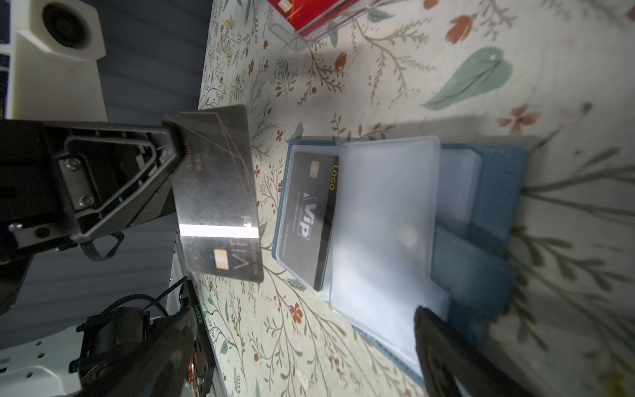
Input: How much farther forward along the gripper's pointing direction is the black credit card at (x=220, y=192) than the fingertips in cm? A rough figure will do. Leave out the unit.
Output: 4
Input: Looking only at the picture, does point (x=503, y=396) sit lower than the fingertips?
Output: yes
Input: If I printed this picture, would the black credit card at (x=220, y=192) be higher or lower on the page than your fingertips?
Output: higher
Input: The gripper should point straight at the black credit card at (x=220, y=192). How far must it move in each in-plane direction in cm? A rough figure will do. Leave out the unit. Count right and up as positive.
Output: [-4, +4]
